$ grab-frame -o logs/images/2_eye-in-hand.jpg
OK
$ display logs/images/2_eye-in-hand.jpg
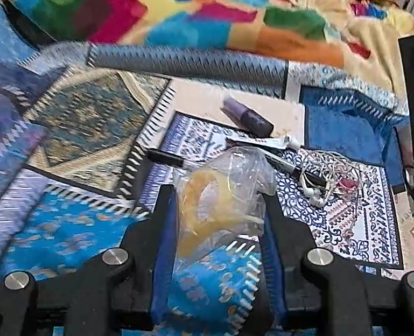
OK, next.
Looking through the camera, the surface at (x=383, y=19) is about 1.01 metres away.
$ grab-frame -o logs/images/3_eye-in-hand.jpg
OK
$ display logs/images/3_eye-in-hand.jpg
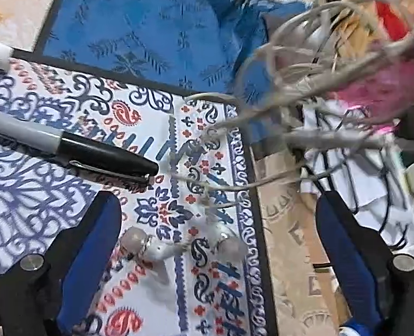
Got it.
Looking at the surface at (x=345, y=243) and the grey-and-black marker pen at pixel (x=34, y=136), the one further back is the grey-and-black marker pen at pixel (x=34, y=136).
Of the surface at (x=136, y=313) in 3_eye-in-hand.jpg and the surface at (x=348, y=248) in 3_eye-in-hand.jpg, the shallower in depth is the surface at (x=348, y=248) in 3_eye-in-hand.jpg.
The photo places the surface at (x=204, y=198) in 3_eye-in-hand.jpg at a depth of 0.17 metres.
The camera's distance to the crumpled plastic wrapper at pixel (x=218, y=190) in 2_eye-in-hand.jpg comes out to 0.12 metres.
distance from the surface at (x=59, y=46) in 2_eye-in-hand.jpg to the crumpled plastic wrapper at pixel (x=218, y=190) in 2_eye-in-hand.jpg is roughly 0.65 metres
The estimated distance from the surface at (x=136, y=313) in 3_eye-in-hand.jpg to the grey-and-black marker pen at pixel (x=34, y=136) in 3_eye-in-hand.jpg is 0.09 metres.
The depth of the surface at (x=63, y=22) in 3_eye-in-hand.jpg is 0.17 metres.
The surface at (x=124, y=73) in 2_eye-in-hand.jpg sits 0.49 metres from the camera.
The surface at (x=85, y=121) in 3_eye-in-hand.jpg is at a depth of 0.16 metres.
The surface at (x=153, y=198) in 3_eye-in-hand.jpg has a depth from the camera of 0.16 metres.
